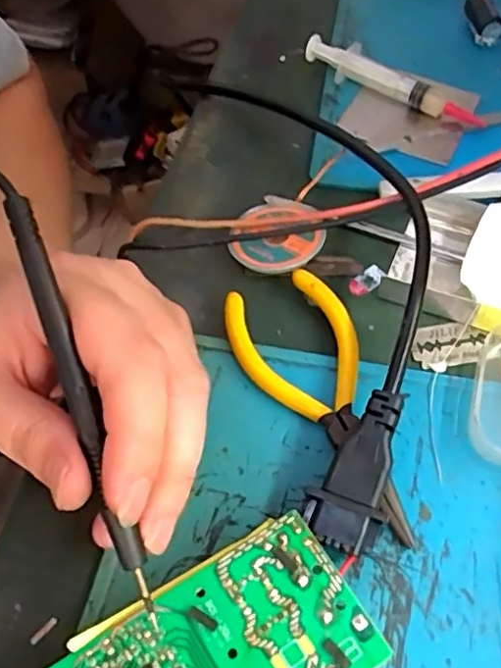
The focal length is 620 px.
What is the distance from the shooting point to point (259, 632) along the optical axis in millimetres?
189

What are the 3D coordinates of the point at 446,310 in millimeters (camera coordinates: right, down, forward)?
(92, -11, 286)

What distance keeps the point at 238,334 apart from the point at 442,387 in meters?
0.091

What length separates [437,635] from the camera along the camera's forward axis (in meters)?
0.205

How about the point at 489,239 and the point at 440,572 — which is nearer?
the point at 440,572

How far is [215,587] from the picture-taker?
0.648ft

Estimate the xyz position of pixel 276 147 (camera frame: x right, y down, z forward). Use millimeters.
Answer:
(17, -104, 365)

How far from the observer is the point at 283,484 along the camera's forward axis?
242 mm

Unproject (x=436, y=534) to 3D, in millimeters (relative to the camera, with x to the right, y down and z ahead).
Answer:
(71, 77, 226)

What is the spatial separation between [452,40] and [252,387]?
286mm

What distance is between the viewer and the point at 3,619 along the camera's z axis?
221mm

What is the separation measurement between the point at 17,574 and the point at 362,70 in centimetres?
31.7

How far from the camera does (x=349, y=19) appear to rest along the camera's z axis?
42.4 cm

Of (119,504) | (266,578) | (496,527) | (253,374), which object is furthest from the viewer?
(253,374)

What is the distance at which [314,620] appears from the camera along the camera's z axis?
0.190m

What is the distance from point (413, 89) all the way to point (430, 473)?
228 millimetres

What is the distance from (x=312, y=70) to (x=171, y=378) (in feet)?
0.892

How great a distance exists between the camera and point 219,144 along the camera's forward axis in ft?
1.189

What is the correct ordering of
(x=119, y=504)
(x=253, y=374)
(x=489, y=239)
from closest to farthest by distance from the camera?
(x=119, y=504)
(x=253, y=374)
(x=489, y=239)

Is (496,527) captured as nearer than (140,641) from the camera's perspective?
No

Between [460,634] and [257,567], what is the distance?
7.7 centimetres

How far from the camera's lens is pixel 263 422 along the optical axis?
25.8cm
